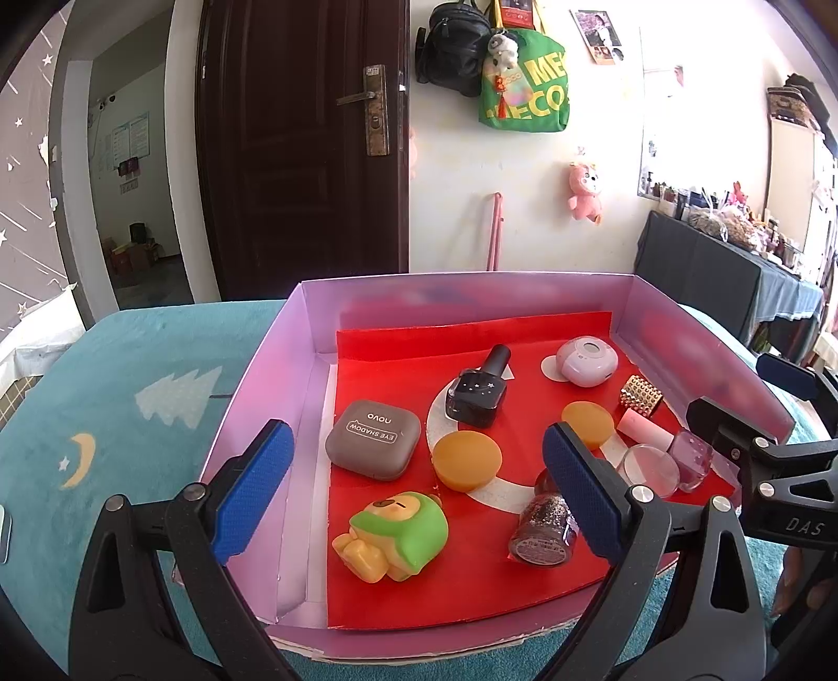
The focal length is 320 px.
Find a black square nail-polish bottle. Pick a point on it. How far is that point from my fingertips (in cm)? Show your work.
Where the fingertips would meet: pixel (415, 418), depth ≈ 13.1 cm
Black square nail-polish bottle: pixel (477, 395), depth ≈ 19.7 cm
Ahead = object depth - fingertip depth = 19.7 - 13.1 = 6.6 cm
Right of the fingertips ≈ 3.9 cm
Down from the fingertips ≈ 0.4 cm
Straight-line distance = √(ahead² + right² + down²) = √(6.6² + 3.9² + 0.4²) = 7.7 cm
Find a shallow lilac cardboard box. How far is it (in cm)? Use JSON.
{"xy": [251, 387], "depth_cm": 14.1}
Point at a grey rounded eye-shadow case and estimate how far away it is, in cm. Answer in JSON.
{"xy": [373, 440], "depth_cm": 17.0}
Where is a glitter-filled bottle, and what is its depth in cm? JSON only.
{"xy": [544, 529], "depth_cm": 11.1}
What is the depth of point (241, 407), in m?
0.127
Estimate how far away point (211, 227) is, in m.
1.012
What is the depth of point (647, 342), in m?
0.249
